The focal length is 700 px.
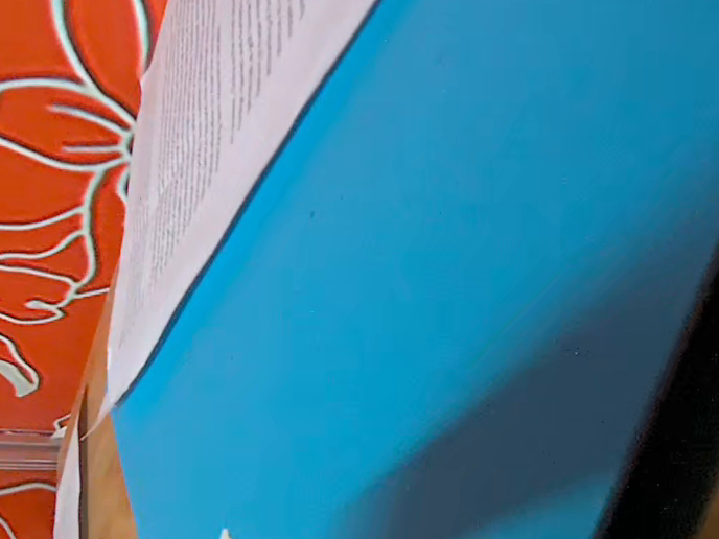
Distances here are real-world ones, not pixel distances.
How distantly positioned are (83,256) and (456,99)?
479 mm

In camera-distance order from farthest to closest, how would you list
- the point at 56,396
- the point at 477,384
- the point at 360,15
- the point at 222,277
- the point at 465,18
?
the point at 56,396
the point at 222,277
the point at 360,15
the point at 465,18
the point at 477,384

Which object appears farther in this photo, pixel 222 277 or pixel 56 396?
pixel 56 396

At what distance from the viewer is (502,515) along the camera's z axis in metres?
0.091

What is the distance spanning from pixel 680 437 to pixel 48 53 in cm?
39.7

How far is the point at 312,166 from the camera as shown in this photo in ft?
0.550

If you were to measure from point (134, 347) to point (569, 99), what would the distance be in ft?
0.760

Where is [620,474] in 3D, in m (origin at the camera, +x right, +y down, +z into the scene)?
(0.030, 0.022, 0.079)

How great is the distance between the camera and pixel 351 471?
124mm

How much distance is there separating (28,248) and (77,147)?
11.6cm

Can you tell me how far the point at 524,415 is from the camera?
9.3 centimetres

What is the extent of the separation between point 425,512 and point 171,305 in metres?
0.162

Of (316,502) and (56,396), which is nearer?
(316,502)

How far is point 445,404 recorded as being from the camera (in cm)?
10.7

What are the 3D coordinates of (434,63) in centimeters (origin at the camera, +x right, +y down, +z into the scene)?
(1.3, -3.4, 13.2)

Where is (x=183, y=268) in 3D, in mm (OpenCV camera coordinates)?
(-61, 1, 244)

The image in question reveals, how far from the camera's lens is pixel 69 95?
421 mm

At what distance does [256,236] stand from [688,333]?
0.130m

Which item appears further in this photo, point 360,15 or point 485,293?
point 360,15

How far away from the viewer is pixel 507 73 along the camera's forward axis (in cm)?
11.3

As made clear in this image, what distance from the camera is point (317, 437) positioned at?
0.138 meters

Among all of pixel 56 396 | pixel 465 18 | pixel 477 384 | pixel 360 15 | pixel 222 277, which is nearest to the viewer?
pixel 477 384

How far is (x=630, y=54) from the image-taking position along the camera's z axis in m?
0.093
